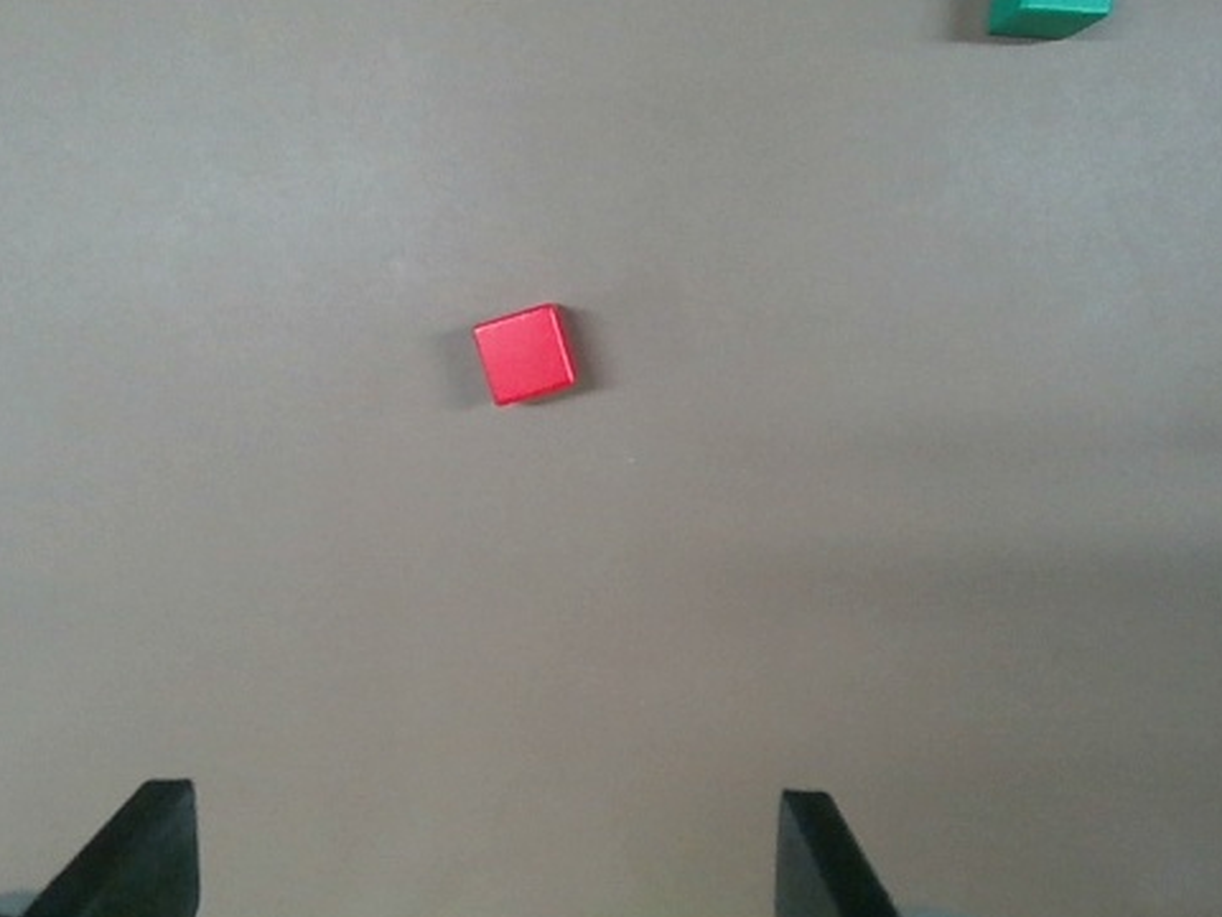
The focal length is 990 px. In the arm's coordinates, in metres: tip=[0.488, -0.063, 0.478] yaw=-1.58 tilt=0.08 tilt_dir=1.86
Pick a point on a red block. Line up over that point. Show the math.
Red block: at (528, 362)
Going straight down, the gripper lands at: (592, 488)
Error right in the image ≈ -0.035 m
Error up in the image ≈ 0.082 m
Image right, in the arm's axes = (cos(yaw), sin(yaw)) = (cos(-1.58), sin(-1.58)) = (-0.009, -1.000)
Image up, in the arm's axes = (-sin(yaw), cos(yaw)) = (1.000, -0.009)
Move = error right × image right + error up × image up = -0.035 × (-0.009, -1.000) + 0.082 × (1.000, -0.009) = (0.082, 0.034) m
Target = tip + move = (0.488, -0.063) + (0.082, 0.034) = (0.570, -0.029) m
Length of the move = √(0.082² + 0.034²) = 0.089 m
Already lined up (within 0.02 m)? 0.089 ≥ 0.02, so no
